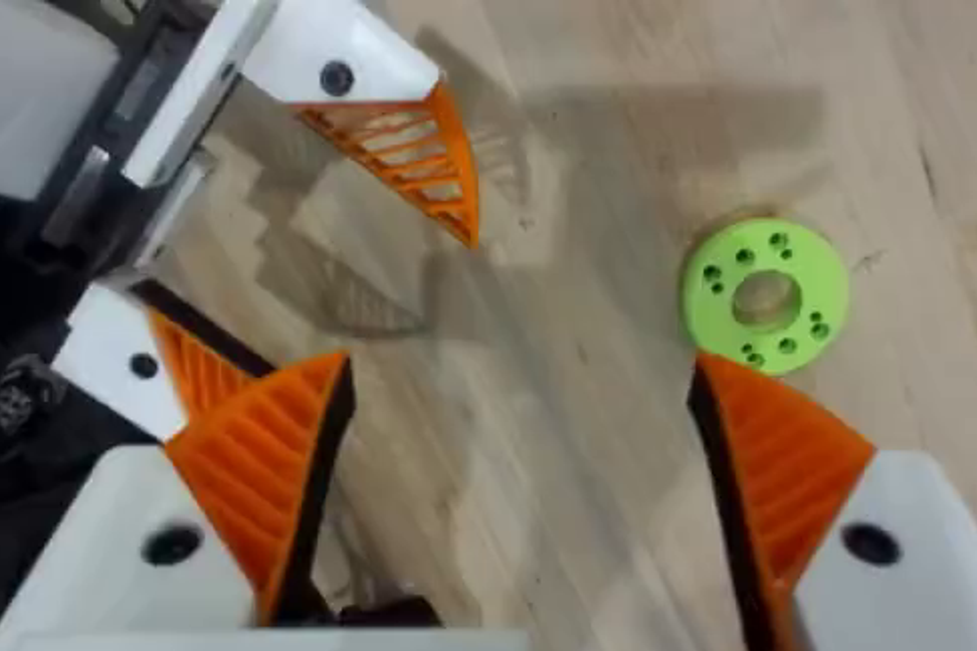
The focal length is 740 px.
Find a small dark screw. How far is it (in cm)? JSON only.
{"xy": [336, 73], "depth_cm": 23.5}
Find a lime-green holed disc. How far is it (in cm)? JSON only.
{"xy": [760, 244], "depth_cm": 39.3}
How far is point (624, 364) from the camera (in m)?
0.44
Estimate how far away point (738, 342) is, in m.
0.41
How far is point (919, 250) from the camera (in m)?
0.41
